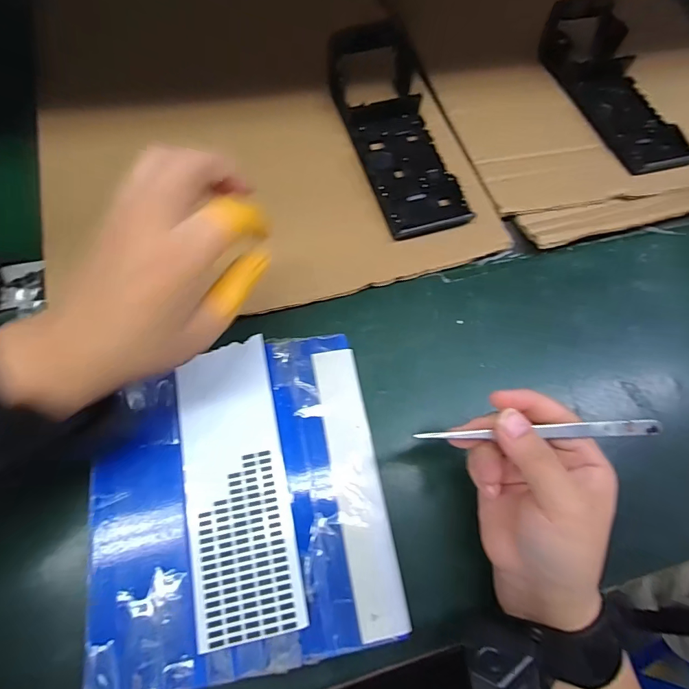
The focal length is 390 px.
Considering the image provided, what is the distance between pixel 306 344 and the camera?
0.308 meters

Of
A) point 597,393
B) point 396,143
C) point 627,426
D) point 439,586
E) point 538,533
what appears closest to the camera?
point 538,533

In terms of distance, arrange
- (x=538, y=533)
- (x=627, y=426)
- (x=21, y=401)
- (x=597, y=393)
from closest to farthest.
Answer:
(x=21, y=401)
(x=538, y=533)
(x=627, y=426)
(x=597, y=393)

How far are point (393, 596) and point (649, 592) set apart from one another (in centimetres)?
47.1

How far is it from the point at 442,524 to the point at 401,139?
1.136 ft

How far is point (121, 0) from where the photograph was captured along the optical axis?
55.6 cm

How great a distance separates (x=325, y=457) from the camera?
0.907 feet

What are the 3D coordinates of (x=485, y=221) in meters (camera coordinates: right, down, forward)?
(0.125, -0.110, 0.358)

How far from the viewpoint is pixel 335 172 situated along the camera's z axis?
0.376 meters

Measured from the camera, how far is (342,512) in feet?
0.866

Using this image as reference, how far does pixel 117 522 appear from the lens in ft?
0.821

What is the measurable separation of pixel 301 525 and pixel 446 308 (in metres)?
0.206

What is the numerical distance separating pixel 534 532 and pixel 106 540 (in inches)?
10.08

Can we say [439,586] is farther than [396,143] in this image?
No

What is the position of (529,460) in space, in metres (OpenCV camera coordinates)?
(0.097, 0.061, 0.209)

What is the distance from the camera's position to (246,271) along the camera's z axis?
0.205m

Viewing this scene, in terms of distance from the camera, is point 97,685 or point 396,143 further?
point 396,143

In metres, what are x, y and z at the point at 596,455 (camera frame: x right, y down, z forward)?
(0.138, 0.061, 0.220)

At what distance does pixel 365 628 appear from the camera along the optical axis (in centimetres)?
24.0

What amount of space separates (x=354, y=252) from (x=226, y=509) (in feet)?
0.741

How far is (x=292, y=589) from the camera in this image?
0.240m

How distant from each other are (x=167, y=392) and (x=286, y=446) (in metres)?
0.094

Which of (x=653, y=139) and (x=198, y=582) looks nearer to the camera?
(x=198, y=582)
